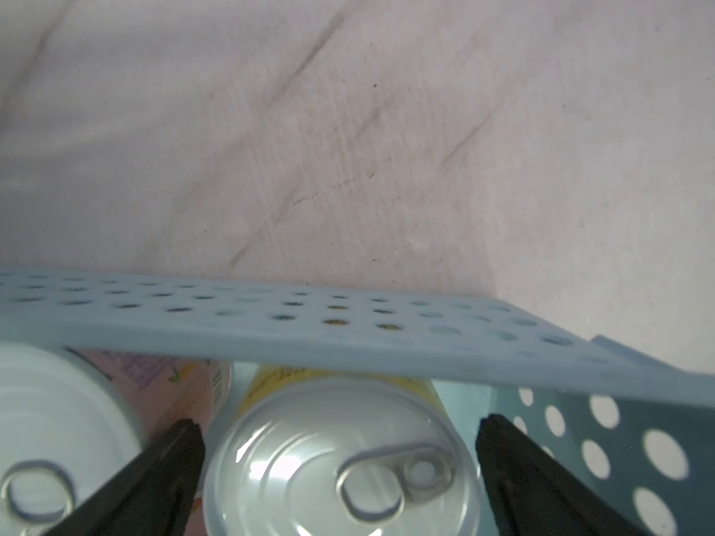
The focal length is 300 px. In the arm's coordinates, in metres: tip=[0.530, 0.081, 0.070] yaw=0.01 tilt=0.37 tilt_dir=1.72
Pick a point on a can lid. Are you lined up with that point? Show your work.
Can lid: at (321, 467)
Spot straight below the gripper: (339, 433)
Offset right in the image ≈ -0.004 m
Offset up in the image ≈ -0.002 m
Image right, in the arm's axes = (cos(yaw), sin(yaw)) = (cos(0.01), sin(0.01)) = (1.000, 0.010)
Image up, in the arm's axes = (-sin(yaw), cos(yaw)) = (-0.010, 1.000)
Move = offset right · image right + offset up · image up = -0.004 · (1.000, 0.010) + (-0.002) · (-0.010, 1.000) = (-0.004, -0.002) m
Goal = tip + move = (0.530, 0.081) + (-0.004, -0.002) = (0.526, 0.079) m
Distance to move = √((-0.004)² + (-0.002)²) = 0.004 m
Lined up (within 0.02 m)? 0.004 < 0.02, so yes
